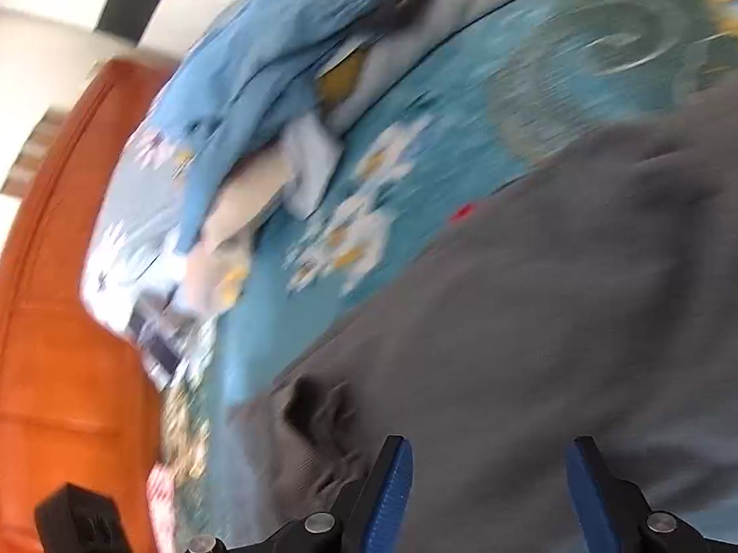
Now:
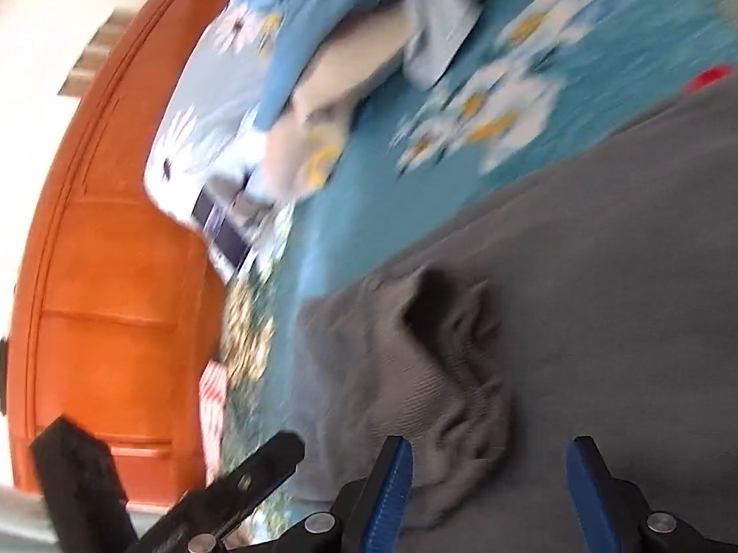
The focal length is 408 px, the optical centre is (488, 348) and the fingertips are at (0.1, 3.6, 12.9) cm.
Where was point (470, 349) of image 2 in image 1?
[335, 431]
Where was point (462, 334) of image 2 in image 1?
[327, 422]
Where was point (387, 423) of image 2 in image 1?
[288, 490]
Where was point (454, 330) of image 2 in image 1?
[320, 420]
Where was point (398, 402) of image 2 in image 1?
[293, 473]
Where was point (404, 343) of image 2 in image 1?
[288, 434]
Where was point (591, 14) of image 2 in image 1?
[415, 149]
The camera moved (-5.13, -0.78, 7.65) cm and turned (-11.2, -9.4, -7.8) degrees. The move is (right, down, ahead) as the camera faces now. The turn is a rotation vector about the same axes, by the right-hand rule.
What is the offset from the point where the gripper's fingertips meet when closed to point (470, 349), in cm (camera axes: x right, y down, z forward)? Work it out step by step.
Same point in image 1: (335, 431)
Lens distortion: too large to triangulate
Depth by eye ~ 18.7 cm
Right of the camera = (x - centre x) * depth / focal length = (470 - 488) * 18.7 / 408 = -0.8 cm
Down from the camera = (y - centre y) * depth / focal length = (349 - 348) * 18.7 / 408 = 0.0 cm
Offset = (right, down, depth) - fingertips = (-0.8, 0.0, 18.7) - (0.1, 3.6, 12.9) = (-0.9, -3.6, 5.8) cm
Between the fingers? no
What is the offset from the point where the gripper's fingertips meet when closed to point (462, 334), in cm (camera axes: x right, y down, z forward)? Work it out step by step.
Same point in image 1: (327, 422)
Lens distortion: too large to triangulate
Depth by eye ~ 18.6 cm
Right of the camera = (x - centre x) * depth / focal length = (462 - 488) * 18.6 / 408 = -1.2 cm
Down from the camera = (y - centre y) * depth / focal length = (334 - 348) * 18.6 / 408 = -0.6 cm
Offset = (right, down, depth) - fingertips = (-1.2, -0.6, 18.6) - (0.1, 3.6, 12.9) = (-1.3, -4.2, 5.7) cm
Between the fingers? no
